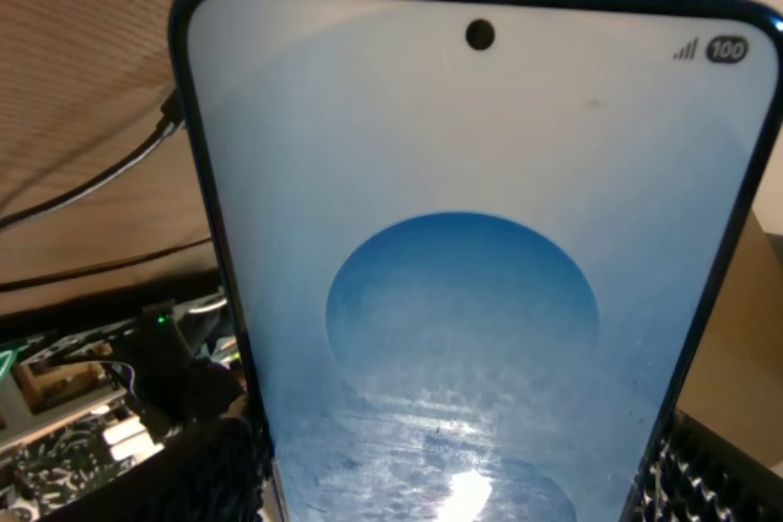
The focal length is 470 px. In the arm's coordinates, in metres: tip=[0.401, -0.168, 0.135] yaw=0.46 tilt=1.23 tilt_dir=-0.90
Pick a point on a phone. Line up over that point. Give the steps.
Phone: at (482, 160)
Going straight down, the gripper lands at: (457, 428)
Error right in the picture: about 0.028 m
Error up in the picture: about 0.029 m
Picture right, in the arm's axes = (cos(yaw), sin(yaw)) = (cos(0.46), sin(0.46)) = (0.896, 0.444)
Picture up, in the arm's axes = (-sin(yaw), cos(yaw)) = (-0.444, 0.896)
Move = error right * picture right + error up * picture up = 0.028 * (0.896, 0.444) + 0.029 * (-0.444, 0.896) = (0.012, 0.038) m
Goal = tip + move = (0.401, -0.168) + (0.012, 0.038) = (0.413, -0.130) m
Length of the move = sqrt(0.012^2 + 0.038^2) = 0.040 m
Lined up already (within 0.02 m)? 0.040 >= 0.02, so no
